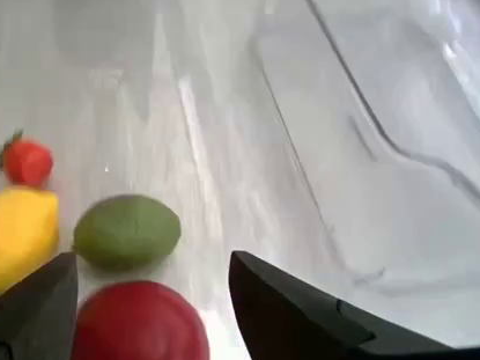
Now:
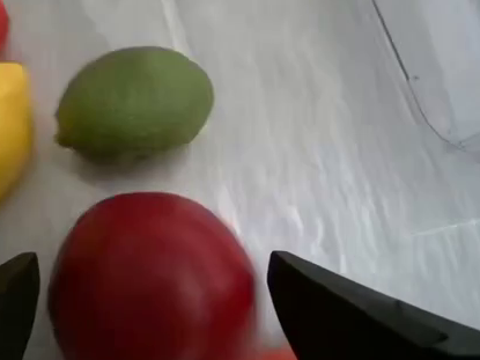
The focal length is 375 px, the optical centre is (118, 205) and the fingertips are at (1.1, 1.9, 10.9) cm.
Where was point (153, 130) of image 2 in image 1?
[137, 249]
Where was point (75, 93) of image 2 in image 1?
[87, 221]
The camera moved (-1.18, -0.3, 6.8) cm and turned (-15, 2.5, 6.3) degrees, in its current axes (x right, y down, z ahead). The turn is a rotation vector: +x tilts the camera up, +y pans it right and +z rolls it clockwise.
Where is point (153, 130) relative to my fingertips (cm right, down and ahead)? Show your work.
Match in image 1: (137, 249)
Lens distortion: small
With the camera's turn undone = (137, 249) rotated by (15, -2.5, -6.3) degrees = (120, 149)
Disparity in x = 120 - 153 = -33 px
Pixels from centre = 120 - 118 = 2 px
Depth = (focal length * move right - pixels from centre * move ahead) / disparity = (375 * (-1.18) - 2 * 6.8) / (-33) = (-442.5 - 13.6) / (-33) = -456.1 / (-33) = 13.8 cm
Right of the camera = (x - centre x) * depth / focal length = (153 - 118) * 13.8 / 375 = 1.3 cm
Down from the camera = (y - centre y) * depth / focal length = (130 - 205) * 13.8 / 375 = -2.8 cm
Offset = (right, down, depth) - fingertips = (1.3, -2.8, 13.8) - (1.1, 1.9, 10.9) = (0.2, -4.7, 2.9) cm
Would the fingertips close on that exact spot? no
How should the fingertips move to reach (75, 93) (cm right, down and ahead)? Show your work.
Match in image 1: (87, 221)
Lens distortion: small
With the camera's turn undone = (87, 221) rotated by (15, -2.5, -6.3) degrees = (66, 126)
Disparity in y = 126 - 93 = 33 px
Pixels from centre = 126 - 205 = -79 px
Depth = (focal length * move down - pixels from centre * move ahead) / disparity = (375 * (-0.3) - (-79) * 6.8) / 33 = (-112.5 - (-537.2)) / 33 = 424.7 / 33 = 12.9 cm
Right of the camera = (x - centre x) * depth / focal length = (75 - 118) * 12.9 / 375 = -1.5 cm
Down from the camera = (y - centre y) * depth / focal length = (93 - 205) * 12.9 / 375 = -3.9 cm
Offset = (right, down, depth) - fingertips = (-1.5, -3.9, 12.9) - (1.1, 1.9, 10.9) = (-2.6, -5.8, 2.0) cm
Would the fingertips close on that exact spot? no
